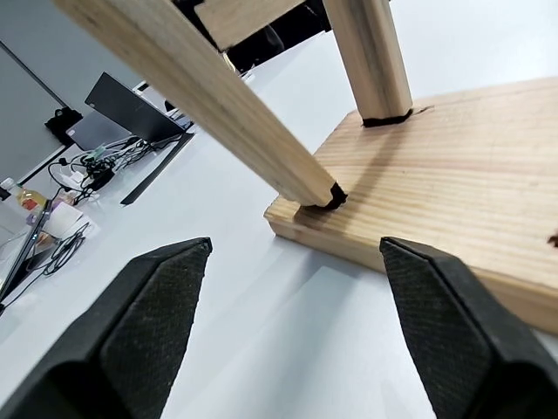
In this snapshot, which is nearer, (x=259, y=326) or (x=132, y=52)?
(x=132, y=52)

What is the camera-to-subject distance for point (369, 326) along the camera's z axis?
13.3 cm

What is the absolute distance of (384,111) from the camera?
195 mm

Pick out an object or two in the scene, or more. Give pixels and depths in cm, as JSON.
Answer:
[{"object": "board", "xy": [454, 165], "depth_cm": 14.3}]

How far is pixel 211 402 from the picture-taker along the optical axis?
0.487ft

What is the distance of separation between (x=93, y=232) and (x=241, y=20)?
1.966 ft

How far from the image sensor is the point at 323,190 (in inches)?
6.05

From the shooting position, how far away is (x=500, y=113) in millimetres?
150

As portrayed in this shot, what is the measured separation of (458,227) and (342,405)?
9.3 centimetres

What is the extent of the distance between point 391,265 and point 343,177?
0.355 feet

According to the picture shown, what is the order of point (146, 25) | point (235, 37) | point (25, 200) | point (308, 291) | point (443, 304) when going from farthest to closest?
point (25, 200) > point (308, 291) > point (235, 37) > point (146, 25) > point (443, 304)

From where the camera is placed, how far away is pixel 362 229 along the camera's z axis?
0.146 meters

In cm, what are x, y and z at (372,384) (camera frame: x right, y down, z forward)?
(3.7, 6.9, 11.5)

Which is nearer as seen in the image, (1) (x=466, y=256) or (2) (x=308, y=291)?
(1) (x=466, y=256)

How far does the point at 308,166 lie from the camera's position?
0.144 metres

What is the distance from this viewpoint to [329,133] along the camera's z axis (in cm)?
30.4

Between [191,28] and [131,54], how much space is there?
2.5 centimetres

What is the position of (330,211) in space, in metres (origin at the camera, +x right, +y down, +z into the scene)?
(0.027, -0.010, 0.169)
